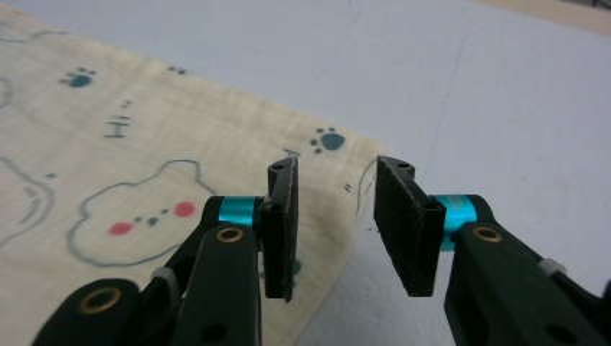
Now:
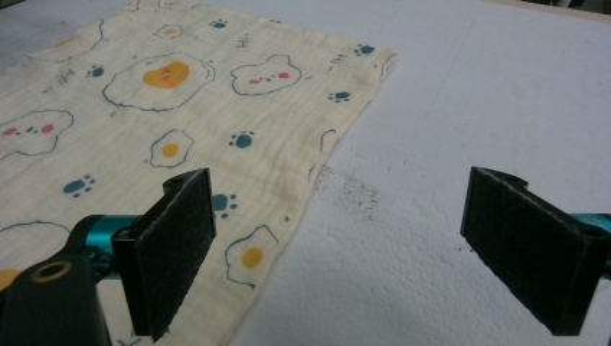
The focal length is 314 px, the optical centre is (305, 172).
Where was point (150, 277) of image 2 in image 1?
on the gripper
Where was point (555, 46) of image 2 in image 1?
[578, 97]
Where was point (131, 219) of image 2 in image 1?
on the gripper
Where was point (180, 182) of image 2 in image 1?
on the gripper
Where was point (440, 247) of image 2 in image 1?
out of view
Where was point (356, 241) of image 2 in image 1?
out of view
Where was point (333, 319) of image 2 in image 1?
out of view
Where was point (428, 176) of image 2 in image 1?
out of view
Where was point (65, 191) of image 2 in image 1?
out of view
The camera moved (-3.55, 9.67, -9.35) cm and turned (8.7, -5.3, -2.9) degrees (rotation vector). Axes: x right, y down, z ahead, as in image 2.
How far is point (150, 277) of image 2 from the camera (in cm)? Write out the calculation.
In image 1: it moves with the camera, so can't triangulate
Depth by eye ≈ 6.6 cm
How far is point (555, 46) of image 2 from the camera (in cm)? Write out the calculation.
In image 1: (578, 97)
Lens distortion: small
Corrected for the turn = (578, 97) rotated by (-8.7, 5.3, 2.9) degrees = (629, 157)
Shift in y = 157 - 46 = 111 px
Pixels from centre = 157 - 172 = -15 px
Depth = (focal length * move down - pixels from centre * move ahead) / shift = (314 * 9.67 - (-15) * (-9.35)) / 111 = (3036.38 - 140.25) / 111 = 2896.13 / 111 = 26.1 cm
